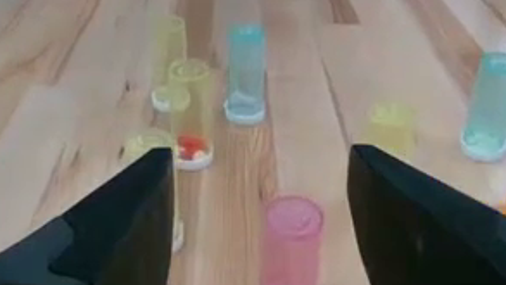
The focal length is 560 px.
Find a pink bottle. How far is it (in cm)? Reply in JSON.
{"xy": [290, 266], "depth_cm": 21.3}
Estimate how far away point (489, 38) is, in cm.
46.8
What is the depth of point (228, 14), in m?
0.51
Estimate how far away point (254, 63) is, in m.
0.35
